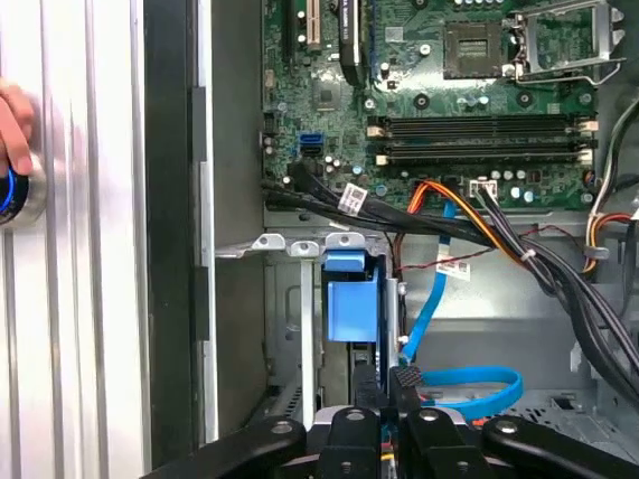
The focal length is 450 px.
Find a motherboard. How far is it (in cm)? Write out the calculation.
Position in the image: (396, 64)
Opposite edges: (264, 76), (569, 76)
Size in the image = 569 - 264 = 305 px
Physical size ≈ 22.2 cm
Depth = focal length · physical size / size in the image = 450 · 22.2 / 305 = 32.8 cm
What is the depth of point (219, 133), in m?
0.23
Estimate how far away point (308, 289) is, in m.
0.20
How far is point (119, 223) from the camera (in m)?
0.37
